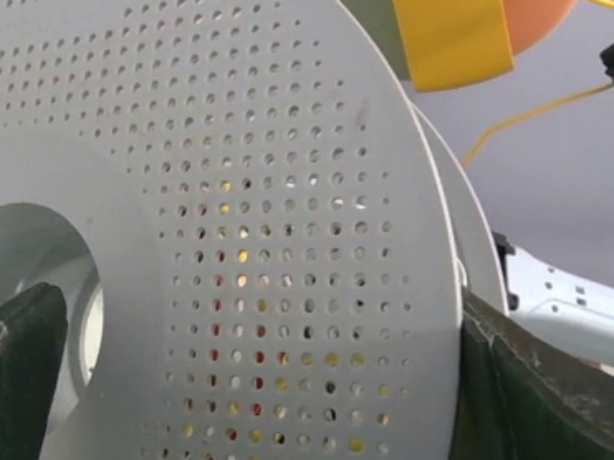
Operator: How far is the surface at column 17, row 85 from where the picture was taken?
Robot: About 164 mm from the camera.
Operator: which is deeper the surface at column 10, row 14 or the surface at column 323, row 139
Robot: I'd go with the surface at column 10, row 14.
Operator: Distance of the surface at column 480, row 174 from the lens?
Robot: Depth: 852 mm.
